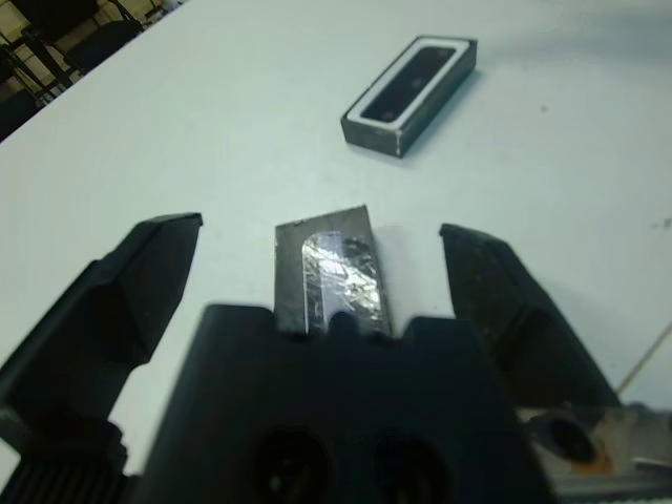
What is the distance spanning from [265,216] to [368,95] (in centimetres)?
11.6

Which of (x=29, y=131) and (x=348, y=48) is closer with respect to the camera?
(x=348, y=48)

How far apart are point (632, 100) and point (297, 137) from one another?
0.23 m

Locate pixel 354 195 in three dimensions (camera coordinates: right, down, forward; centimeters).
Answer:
(2.3, -4.0, 21.1)

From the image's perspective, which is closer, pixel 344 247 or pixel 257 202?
pixel 344 247

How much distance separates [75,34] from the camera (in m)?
2.04

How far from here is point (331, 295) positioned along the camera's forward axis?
145 mm

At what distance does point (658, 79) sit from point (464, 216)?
0.16 metres

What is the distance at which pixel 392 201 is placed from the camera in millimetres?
198

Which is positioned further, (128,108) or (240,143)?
(128,108)

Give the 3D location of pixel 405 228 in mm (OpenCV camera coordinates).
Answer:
(51, -15, 184)

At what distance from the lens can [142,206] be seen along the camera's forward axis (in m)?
0.28

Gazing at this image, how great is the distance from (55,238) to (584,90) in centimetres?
44.4

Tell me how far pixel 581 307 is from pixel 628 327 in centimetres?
1.7

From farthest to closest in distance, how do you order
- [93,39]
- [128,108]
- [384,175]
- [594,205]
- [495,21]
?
[93,39], [128,108], [495,21], [384,175], [594,205]

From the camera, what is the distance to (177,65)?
0.42m

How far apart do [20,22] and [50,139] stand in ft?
8.08

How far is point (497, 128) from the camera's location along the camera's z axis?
0.656 feet

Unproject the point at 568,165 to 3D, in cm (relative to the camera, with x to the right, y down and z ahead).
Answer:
(13.8, -4.9, 17.0)

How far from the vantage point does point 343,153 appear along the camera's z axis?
23.7 cm

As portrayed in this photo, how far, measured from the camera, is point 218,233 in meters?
0.23

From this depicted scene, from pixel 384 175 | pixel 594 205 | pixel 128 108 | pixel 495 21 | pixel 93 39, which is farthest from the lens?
pixel 93 39

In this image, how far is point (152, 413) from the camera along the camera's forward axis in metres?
0.17
